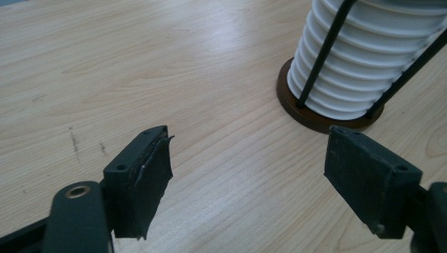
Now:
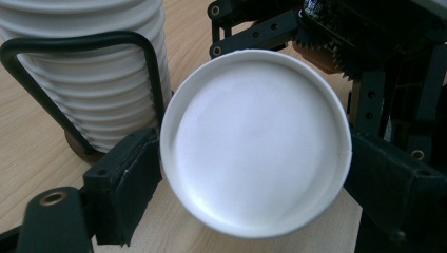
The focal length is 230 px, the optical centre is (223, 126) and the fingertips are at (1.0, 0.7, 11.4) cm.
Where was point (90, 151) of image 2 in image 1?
[301, 105]
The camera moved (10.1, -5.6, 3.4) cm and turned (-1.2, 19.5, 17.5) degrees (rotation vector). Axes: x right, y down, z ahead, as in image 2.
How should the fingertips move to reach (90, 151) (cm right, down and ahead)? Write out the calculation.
Match in image 1: (301, 105)
Lens distortion: small
Without the rotation = (301, 105) rotated by (1.2, -19.5, -17.5) degrees = (211, 91)
Disparity in x = 211 - 90 = 121 px
Pixels from centre = 211 - 223 = -12 px
Depth = (focal length * move right - pixels from centre * move ahead) / disparity = (230 * 10.1 - (-12) * 3.4) / 121 = (2323 - (-40.8)) / 121 = 2363.8 / 121 = 19.5 cm
Right of the camera = (x - centre x) * depth / focal length = (90 - 223) * 19.5 / 230 = -11.3 cm
Down from the camera = (y - centre y) * depth / focal length = (151 - 126) * 19.5 / 230 = 2.1 cm
From the fingertips = (right, down, depth) - fingertips = (-11.3, 2.1, 19.5) - (1.0, 0.7, 11.4) = (-12.3, 1.4, 8.1) cm
If I closed now, would that point be between the fingertips? no
